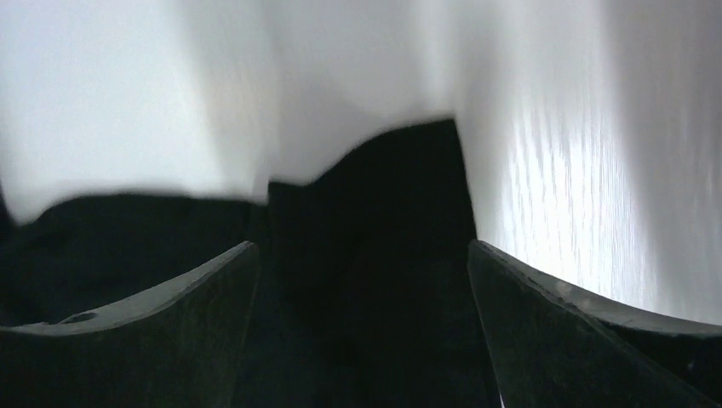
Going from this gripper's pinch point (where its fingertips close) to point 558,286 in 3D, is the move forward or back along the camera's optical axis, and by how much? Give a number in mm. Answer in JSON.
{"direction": "back", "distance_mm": 55}

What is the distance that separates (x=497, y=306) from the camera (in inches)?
4.52

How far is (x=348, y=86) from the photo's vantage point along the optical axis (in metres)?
0.181

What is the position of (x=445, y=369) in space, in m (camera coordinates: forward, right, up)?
(0.209, 0.047, -0.094)

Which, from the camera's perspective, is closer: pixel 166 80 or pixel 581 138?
pixel 581 138

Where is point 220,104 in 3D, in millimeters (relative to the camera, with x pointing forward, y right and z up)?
(200, -79, 56)

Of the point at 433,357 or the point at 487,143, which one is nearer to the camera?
the point at 487,143

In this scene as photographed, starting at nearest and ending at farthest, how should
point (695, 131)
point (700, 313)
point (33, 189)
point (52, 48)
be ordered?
point (695, 131) < point (700, 313) < point (52, 48) < point (33, 189)

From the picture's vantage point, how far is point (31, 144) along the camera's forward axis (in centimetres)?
24.2

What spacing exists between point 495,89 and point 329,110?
0.265ft

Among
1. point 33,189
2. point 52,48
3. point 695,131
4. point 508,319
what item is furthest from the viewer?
point 33,189

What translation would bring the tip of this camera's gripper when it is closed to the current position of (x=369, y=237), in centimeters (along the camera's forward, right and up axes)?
(5.5, 0.3, -0.1)

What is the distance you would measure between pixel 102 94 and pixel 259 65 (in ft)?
0.349

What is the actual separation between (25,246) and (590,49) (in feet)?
1.209

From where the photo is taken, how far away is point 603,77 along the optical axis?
0.509ft

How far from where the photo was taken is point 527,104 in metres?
0.165

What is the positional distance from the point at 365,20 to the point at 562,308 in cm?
14.7

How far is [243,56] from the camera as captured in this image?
7.43 inches

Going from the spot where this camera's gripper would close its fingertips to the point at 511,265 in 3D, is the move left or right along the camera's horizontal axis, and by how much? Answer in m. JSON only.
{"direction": "right", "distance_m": 0.045}

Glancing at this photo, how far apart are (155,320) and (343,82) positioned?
0.140 m

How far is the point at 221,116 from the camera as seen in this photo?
202 millimetres

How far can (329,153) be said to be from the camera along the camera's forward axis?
195 millimetres

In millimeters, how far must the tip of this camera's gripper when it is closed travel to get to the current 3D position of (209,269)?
61

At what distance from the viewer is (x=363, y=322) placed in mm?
218

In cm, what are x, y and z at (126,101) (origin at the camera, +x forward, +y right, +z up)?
(21.4, -14.0, 6.2)

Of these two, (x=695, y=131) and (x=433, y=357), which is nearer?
(x=695, y=131)
